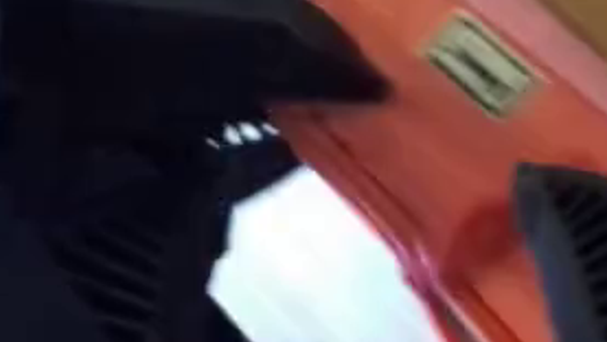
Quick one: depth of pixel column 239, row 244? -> 45.0cm.
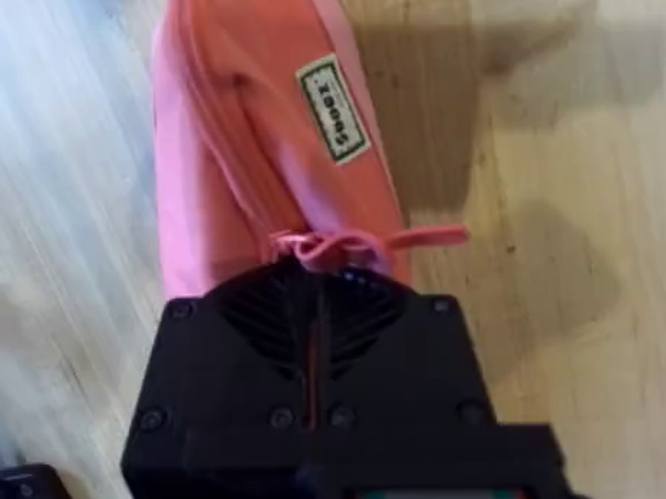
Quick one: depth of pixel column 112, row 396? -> 29.0cm.
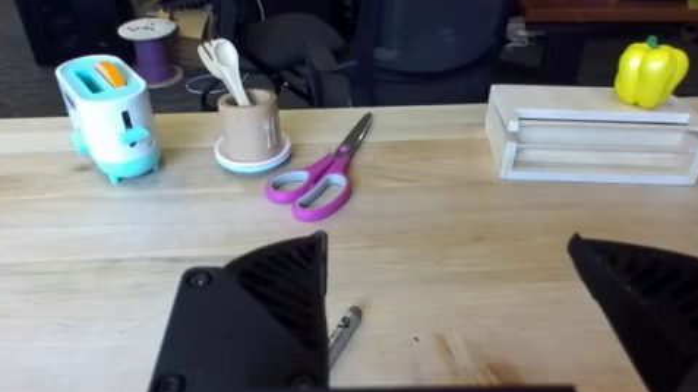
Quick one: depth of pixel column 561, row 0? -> 144.8cm.
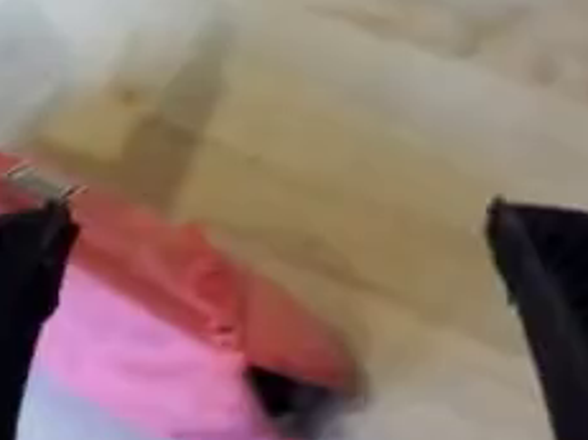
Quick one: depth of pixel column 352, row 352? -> 44.9cm.
